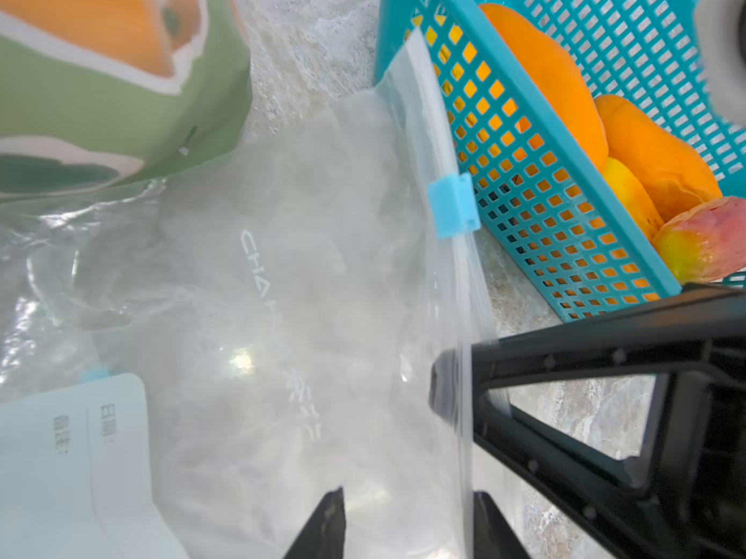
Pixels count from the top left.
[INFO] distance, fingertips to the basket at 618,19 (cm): 40.8
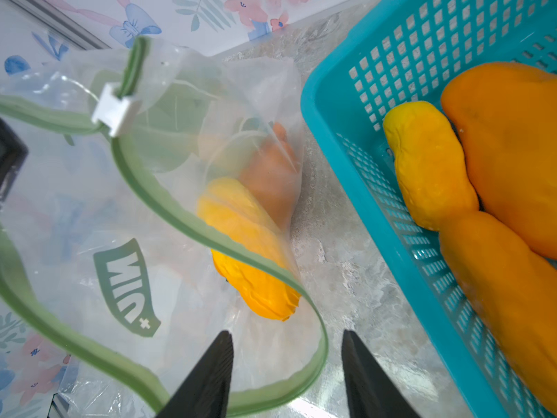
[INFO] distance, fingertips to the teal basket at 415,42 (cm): 24.1
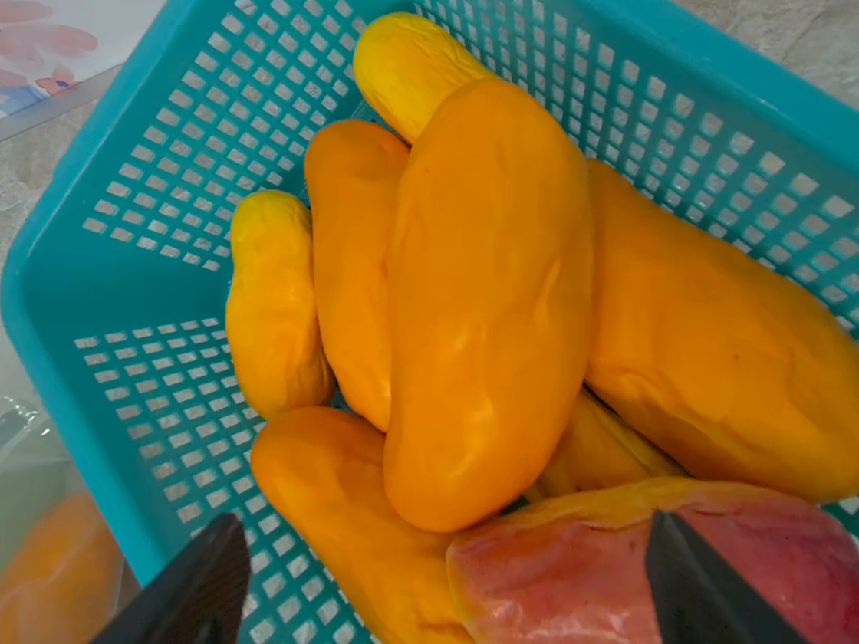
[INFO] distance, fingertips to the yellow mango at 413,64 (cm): 20.5
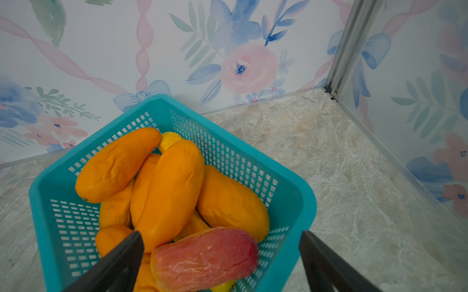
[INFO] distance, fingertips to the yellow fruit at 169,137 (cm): 29.0
